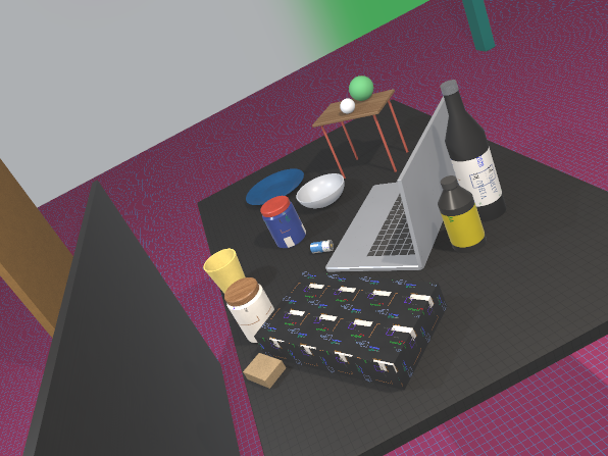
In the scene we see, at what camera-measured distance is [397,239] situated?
1.21 meters

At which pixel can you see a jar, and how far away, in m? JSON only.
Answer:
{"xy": [248, 305], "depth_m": 1.069}

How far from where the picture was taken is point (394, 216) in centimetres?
128.9

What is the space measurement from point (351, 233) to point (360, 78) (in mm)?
441

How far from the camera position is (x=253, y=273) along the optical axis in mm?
1356

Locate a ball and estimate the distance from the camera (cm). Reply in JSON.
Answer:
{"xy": [361, 88], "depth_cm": 144.7}

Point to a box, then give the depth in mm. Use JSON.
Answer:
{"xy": [354, 325], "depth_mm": 962}

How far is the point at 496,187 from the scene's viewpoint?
1.12m

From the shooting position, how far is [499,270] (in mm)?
1022

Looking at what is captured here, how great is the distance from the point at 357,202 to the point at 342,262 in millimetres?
269

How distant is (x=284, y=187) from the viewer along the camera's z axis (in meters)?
1.70

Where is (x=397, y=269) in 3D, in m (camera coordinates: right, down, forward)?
(0.192, 0.086, 1.136)

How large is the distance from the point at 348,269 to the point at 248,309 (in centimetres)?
25.2

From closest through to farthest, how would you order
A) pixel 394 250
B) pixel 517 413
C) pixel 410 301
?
pixel 410 301, pixel 394 250, pixel 517 413

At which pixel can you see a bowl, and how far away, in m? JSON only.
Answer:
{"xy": [320, 191], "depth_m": 1.556}

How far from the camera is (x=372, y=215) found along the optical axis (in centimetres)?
133.1

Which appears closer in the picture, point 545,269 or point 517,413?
point 545,269

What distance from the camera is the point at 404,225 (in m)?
1.24

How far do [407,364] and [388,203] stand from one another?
53.9cm

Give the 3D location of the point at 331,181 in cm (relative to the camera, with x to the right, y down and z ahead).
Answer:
(7.7, -13.4, 154.8)

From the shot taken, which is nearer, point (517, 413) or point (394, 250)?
point (394, 250)
